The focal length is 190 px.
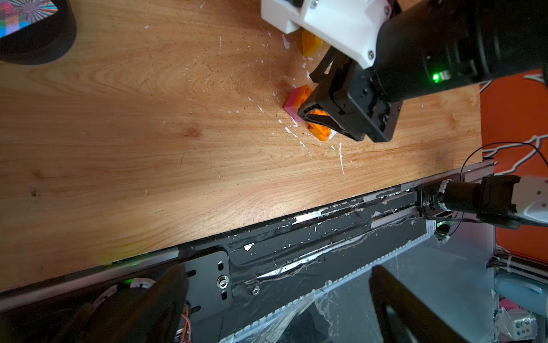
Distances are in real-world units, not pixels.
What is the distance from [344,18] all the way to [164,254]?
26.2 centimetres

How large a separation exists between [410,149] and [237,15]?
389mm

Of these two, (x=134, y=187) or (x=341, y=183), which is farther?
(x=341, y=183)

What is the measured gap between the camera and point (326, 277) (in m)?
0.31

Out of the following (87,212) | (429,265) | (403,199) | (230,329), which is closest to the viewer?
(87,212)

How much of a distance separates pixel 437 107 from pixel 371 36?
43.2 cm

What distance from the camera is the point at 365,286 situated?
34.4 cm

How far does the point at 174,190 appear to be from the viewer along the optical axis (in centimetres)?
21.2

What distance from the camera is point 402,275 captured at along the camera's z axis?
391 mm

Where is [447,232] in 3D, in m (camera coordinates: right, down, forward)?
(0.413, 0.150, 0.464)

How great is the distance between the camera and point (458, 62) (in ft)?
0.37

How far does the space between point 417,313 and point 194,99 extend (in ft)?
0.79

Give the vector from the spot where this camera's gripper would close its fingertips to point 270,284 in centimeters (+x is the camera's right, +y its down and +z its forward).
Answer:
(-0.9, 10.2, 16.8)

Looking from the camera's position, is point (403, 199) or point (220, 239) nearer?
point (220, 239)

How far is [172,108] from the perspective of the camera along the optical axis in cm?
21.0

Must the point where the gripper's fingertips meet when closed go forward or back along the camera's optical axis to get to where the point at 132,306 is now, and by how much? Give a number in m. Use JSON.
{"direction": "back", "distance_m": 0.027}

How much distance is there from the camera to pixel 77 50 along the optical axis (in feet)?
0.58

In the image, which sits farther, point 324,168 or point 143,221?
point 324,168

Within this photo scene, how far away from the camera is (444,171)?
0.46 m

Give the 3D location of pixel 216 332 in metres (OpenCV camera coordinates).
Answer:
(-0.074, 0.191, 0.235)

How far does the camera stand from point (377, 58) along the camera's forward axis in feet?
0.45

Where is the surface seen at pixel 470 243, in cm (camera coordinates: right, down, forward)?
(53.1, 19.7, 52.3)

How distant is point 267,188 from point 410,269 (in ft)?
1.21

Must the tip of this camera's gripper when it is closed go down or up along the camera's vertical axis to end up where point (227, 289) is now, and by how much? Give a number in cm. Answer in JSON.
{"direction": "down", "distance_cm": 9.1}

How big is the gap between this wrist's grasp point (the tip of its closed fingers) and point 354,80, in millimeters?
128

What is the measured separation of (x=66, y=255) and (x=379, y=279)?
0.26 metres

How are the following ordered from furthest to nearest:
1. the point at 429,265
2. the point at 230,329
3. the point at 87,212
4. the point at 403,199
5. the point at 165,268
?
the point at 429,265
the point at 403,199
the point at 230,329
the point at 165,268
the point at 87,212
